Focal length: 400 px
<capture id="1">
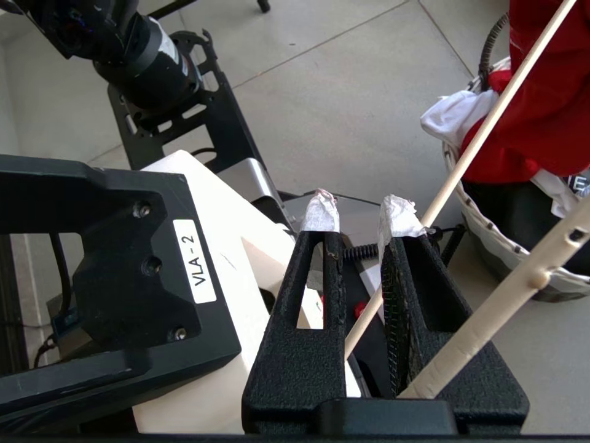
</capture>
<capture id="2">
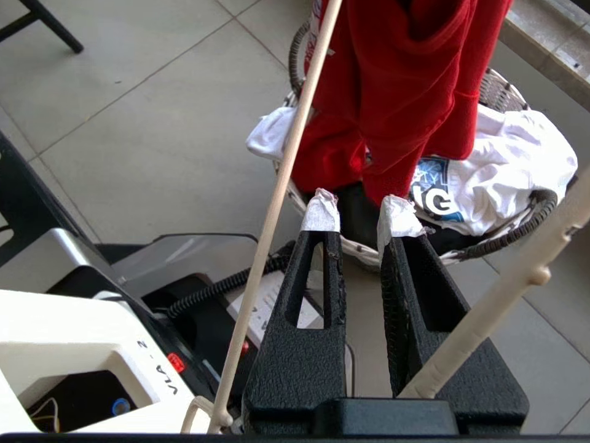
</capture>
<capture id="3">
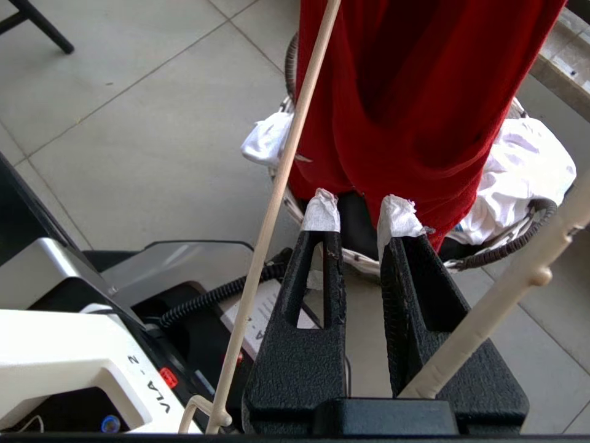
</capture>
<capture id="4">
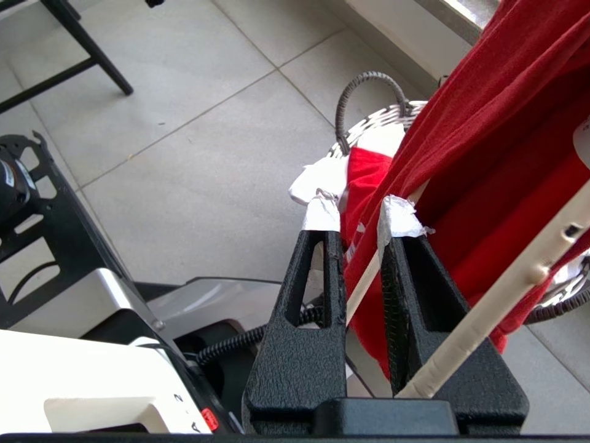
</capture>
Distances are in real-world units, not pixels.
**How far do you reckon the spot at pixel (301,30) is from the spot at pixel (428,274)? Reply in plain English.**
1246 mm or so.

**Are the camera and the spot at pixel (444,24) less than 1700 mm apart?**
Yes

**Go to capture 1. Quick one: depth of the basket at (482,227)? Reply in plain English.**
Roughly 503 mm.

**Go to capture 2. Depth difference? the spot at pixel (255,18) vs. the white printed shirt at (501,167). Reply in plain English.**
587 mm more distance.

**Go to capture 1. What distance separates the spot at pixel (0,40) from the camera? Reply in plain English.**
It's 1500 mm away.

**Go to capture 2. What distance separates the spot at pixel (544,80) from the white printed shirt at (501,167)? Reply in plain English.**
Approximately 315 mm.

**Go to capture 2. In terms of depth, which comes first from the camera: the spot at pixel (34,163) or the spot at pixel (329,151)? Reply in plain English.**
That's the spot at pixel (329,151).

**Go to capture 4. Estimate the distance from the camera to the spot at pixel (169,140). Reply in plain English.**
I'd estimate 1100 mm.

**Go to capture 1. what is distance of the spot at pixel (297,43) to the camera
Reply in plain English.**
1125 mm from the camera.

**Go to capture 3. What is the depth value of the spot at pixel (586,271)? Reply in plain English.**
Looks like 788 mm.

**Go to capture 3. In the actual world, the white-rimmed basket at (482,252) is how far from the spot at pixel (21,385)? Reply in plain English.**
About 471 mm.

